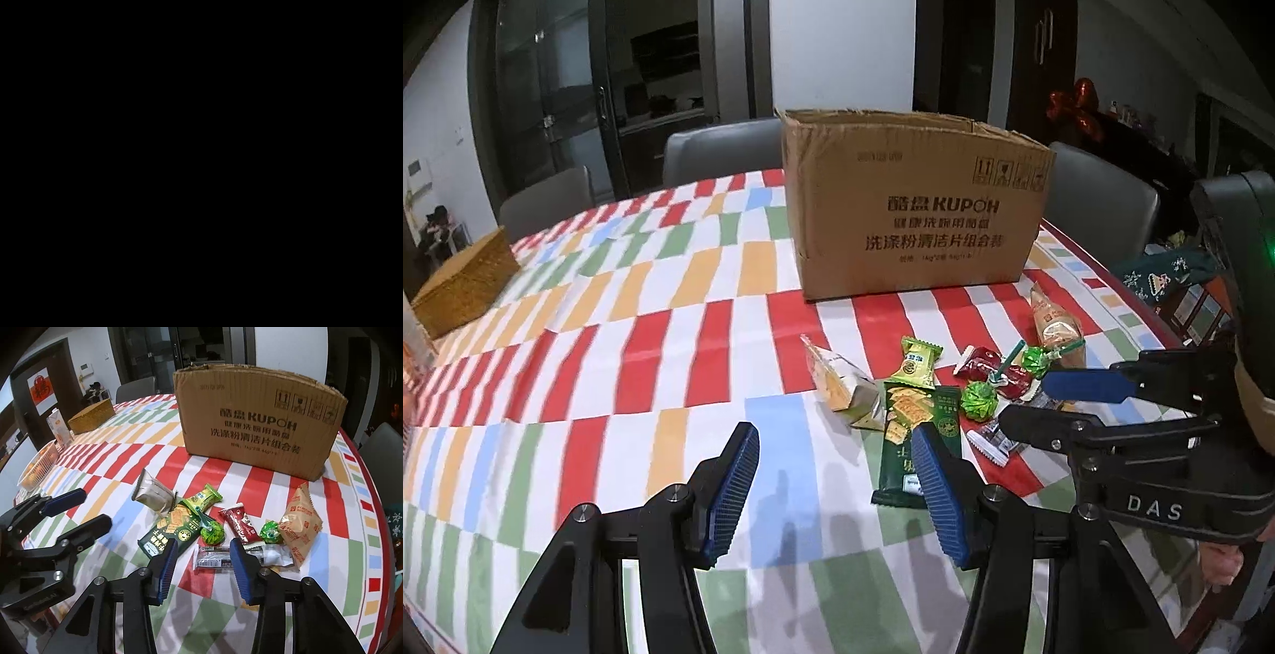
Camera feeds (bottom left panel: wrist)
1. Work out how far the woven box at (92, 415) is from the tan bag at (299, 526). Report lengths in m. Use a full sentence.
The tan bag at (299, 526) lies at a distance from the woven box at (92, 415) of about 0.739m.
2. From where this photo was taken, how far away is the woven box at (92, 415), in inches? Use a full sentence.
In this image, the depth of the woven box at (92, 415) is roughly 17.5in.
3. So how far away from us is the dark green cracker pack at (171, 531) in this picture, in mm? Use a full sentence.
Relative to the camera, the dark green cracker pack at (171, 531) sits at a depth of 174mm.
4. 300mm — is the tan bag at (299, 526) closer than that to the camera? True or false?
true
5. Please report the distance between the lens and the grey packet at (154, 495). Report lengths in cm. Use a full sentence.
From the viewpoint of this photo, the grey packet at (154, 495) is 17.9cm away.
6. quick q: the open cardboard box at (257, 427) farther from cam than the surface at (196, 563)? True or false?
true
